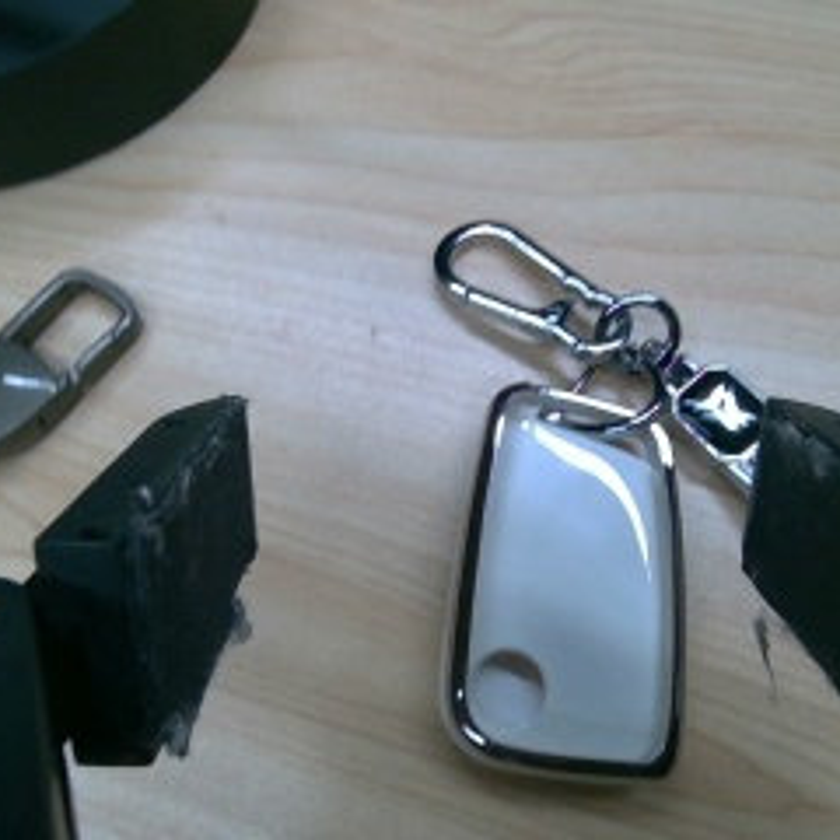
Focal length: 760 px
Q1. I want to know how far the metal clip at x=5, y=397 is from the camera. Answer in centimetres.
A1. 14.9

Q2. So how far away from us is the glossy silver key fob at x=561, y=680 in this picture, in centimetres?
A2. 12.8

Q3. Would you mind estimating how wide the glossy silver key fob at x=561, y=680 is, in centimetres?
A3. 3.9

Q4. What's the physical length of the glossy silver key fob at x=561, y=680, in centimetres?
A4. 6.5

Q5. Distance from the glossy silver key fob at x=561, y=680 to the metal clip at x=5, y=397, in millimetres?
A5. 118

